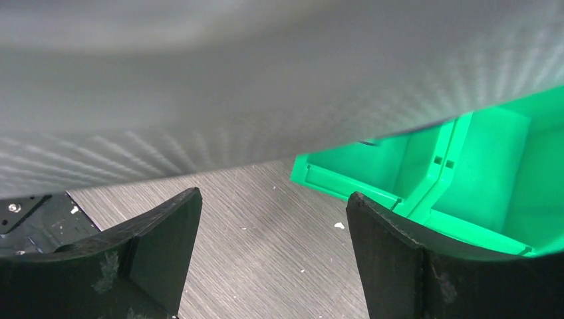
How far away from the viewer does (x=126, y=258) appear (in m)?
0.078

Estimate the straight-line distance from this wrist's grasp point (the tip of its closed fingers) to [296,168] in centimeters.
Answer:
13.9

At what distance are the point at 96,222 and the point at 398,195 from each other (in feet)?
1.105

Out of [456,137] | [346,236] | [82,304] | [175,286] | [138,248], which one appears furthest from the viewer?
[346,236]

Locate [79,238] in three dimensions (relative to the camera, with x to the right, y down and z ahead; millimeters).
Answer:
(-227, 87, 325)

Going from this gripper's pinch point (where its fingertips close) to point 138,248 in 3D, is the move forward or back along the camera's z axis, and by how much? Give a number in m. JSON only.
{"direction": "back", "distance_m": 0.065}

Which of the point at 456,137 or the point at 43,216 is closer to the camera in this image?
the point at 456,137

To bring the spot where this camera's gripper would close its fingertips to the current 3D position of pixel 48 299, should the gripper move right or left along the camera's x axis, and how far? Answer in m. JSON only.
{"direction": "left", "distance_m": 0.042}

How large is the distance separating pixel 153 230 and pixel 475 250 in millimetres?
95

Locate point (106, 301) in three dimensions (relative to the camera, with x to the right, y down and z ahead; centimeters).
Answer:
(-4.2, 3.4, 6.9)

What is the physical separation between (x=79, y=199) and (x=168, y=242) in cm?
29.8

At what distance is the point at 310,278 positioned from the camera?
1.011 feet

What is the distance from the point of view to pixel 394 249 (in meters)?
0.090

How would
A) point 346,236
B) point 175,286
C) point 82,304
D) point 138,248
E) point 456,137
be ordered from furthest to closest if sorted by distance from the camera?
point 346,236
point 456,137
point 175,286
point 138,248
point 82,304

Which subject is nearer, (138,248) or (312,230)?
(138,248)

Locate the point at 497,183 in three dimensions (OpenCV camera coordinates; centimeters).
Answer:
(24.1, 2.3, 31.3)

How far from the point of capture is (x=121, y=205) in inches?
13.05

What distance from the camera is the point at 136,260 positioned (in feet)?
0.273

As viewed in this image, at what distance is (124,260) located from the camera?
77 mm

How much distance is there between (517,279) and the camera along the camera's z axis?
48 mm

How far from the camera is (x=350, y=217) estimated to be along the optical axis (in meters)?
0.142

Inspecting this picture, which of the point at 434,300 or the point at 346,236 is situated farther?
the point at 346,236

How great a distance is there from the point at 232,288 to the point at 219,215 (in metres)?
0.079

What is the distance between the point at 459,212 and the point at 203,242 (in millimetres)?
283

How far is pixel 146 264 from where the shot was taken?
9.0 centimetres

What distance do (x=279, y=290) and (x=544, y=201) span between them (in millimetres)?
271

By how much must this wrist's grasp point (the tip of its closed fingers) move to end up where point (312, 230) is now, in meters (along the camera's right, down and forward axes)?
(0.041, 0.057, 0.167)
